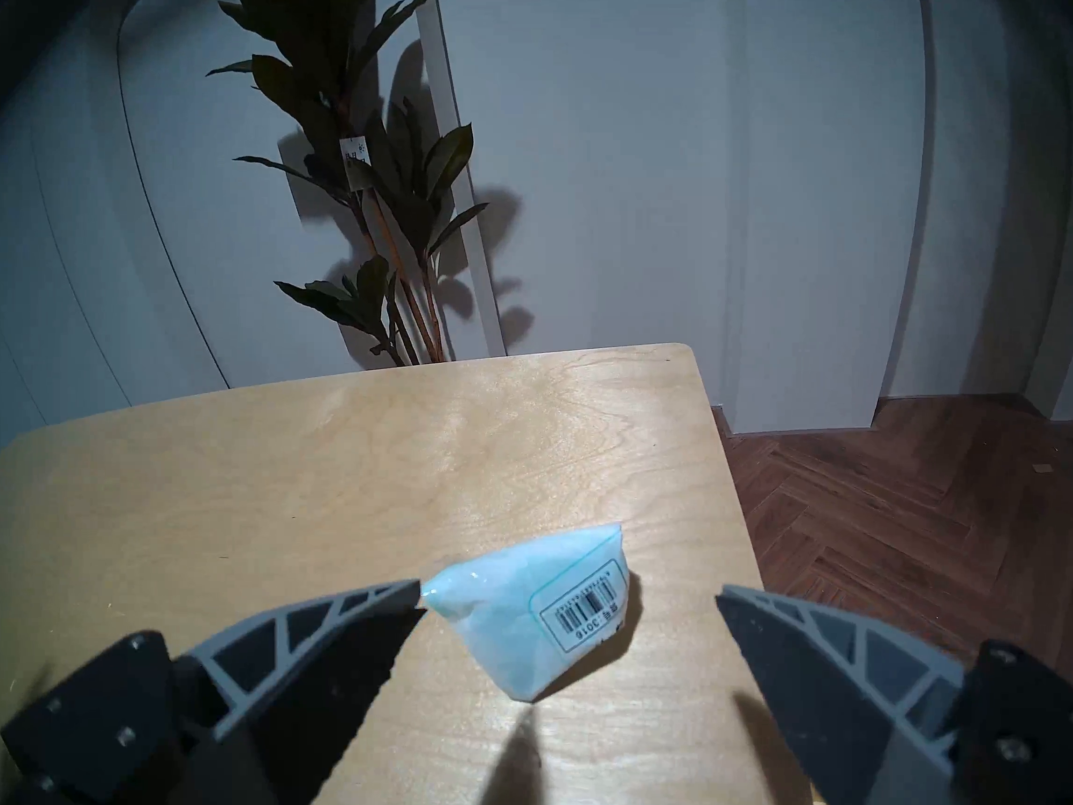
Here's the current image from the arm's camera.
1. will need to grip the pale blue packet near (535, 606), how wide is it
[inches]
Measured across, the pale blue packet near (535, 606) comes to 2.1 inches.
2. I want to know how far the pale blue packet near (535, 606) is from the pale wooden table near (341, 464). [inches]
As the crow flies, the pale blue packet near (535, 606) to the pale wooden table near (341, 464) is 9.4 inches.
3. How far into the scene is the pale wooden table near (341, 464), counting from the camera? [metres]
The distance from the camera to the pale wooden table near (341, 464) is 0.336 metres.
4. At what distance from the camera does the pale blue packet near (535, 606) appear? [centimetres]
From the viewpoint of this photo, the pale blue packet near (535, 606) is 16.8 centimetres away.
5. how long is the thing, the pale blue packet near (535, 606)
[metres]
At full length, the pale blue packet near (535, 606) measures close to 0.077 metres.
